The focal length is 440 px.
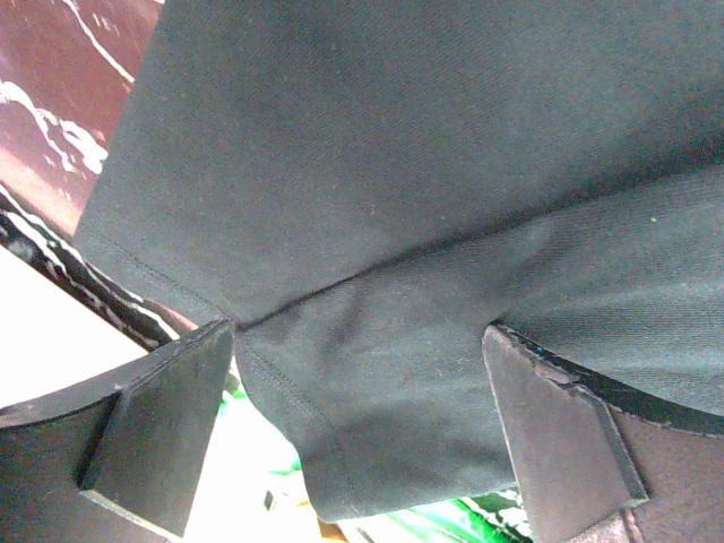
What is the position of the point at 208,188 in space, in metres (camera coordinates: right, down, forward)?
(-0.050, -0.028, 0.141)

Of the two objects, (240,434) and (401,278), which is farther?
(240,434)

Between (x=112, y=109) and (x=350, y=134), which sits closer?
(x=350, y=134)

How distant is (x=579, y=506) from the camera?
86 millimetres

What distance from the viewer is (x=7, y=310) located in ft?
0.836

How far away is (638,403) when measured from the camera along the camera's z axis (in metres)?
0.080

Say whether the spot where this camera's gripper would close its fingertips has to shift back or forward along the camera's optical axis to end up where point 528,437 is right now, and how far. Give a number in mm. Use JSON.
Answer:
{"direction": "back", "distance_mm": 38}

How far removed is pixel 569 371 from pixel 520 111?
5.9 cm

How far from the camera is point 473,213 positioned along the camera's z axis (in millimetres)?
115

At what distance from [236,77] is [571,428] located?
114mm

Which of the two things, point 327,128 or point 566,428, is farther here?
point 327,128

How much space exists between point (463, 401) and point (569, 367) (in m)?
0.071

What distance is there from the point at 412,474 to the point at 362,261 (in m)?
0.107

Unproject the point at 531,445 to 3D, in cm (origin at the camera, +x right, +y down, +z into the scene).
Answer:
(4.2, 4.3, 11.0)

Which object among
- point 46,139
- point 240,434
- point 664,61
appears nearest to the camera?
point 664,61

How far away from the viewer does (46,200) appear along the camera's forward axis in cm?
20.6

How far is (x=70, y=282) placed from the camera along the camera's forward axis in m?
0.266

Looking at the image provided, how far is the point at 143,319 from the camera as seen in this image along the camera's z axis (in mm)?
264

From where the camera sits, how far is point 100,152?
6.45 inches

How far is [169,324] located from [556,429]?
22.2cm

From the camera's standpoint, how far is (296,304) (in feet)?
0.536

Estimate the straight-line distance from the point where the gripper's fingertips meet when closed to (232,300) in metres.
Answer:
0.057

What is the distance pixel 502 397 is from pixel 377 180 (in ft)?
0.243

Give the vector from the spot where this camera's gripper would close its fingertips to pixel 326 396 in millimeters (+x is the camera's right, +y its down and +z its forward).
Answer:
(-14, 33, 43)

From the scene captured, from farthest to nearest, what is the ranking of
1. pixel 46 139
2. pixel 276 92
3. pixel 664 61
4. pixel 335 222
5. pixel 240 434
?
1. pixel 240 434
2. pixel 46 139
3. pixel 335 222
4. pixel 276 92
5. pixel 664 61

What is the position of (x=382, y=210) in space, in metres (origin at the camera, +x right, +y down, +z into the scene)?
(0.005, -0.018, 0.125)

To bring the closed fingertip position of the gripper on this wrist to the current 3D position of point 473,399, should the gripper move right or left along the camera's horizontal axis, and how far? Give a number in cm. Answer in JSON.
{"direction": "right", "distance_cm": 4.3}
